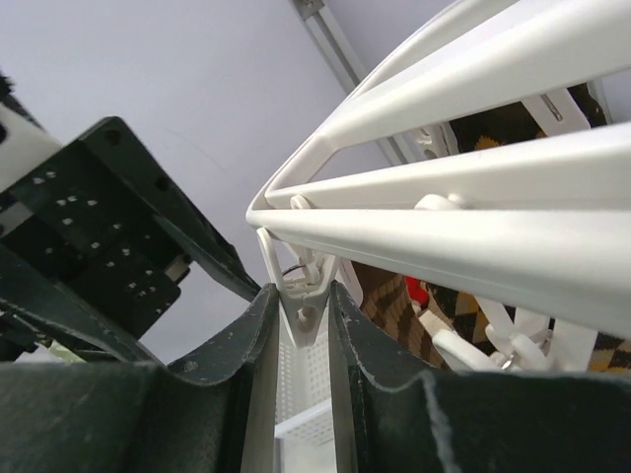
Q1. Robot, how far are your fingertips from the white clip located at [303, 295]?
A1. 0.2 cm in a straight line.

